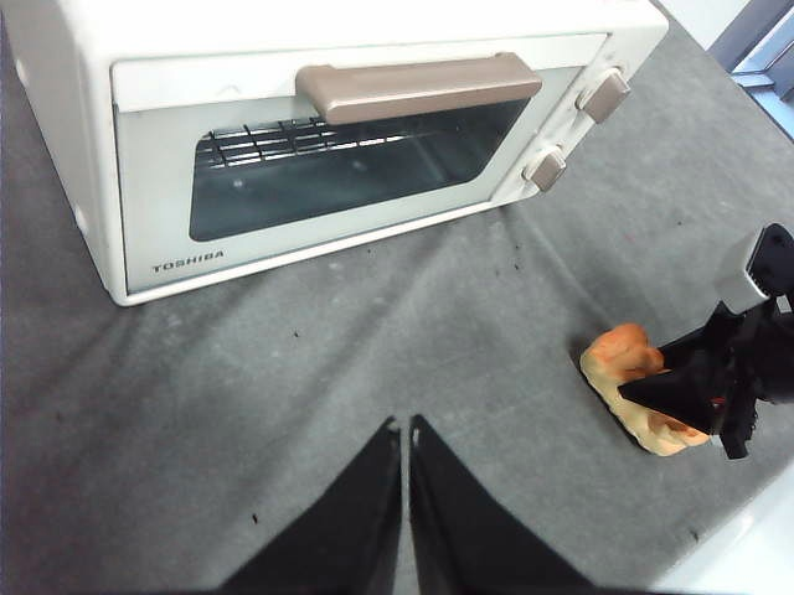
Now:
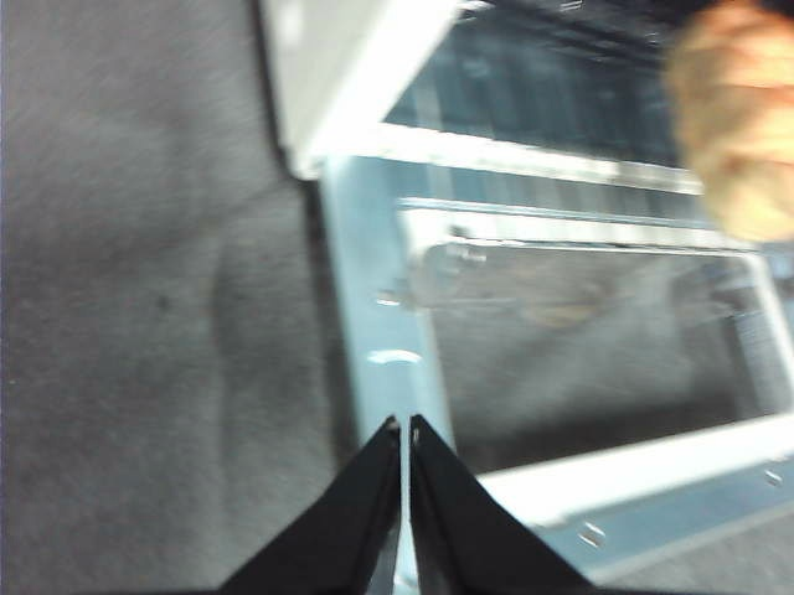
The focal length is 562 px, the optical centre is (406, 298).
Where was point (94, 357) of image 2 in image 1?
[23, 464]
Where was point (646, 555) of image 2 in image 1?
hidden
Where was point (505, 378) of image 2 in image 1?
[325, 385]
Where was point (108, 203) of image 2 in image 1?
[6, 368]
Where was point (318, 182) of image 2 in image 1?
[150, 303]
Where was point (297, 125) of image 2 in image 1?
[109, 278]
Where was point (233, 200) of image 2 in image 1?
[91, 336]
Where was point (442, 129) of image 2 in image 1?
[223, 239]
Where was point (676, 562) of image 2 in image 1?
[491, 467]
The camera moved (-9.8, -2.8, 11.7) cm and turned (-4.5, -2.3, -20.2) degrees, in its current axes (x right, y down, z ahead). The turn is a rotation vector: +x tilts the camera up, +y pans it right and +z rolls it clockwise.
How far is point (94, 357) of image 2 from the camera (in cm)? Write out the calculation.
In image 1: (23, 464)
Lens distortion: small
Corrected for the turn = (23, 464) rotated by (4.5, 2.3, 20.2) degrees = (34, 282)
Disparity in y = 282 − 357 = -75 px
Pixels from centre = 282 − 298 = -16 px
Depth = (focal length × move down − pixels from centre × move ahead) / disparity = (562 × (-2.8) − (-16) × 11.7) / (-75) = (-1573.6 − (-187.2)) / (-75) = -1386.4 / (-75) = 18.5 cm
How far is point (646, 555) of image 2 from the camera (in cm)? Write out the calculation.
In image 1: hidden, so can't triangulate
Depth by eye ≈ 21.6 cm
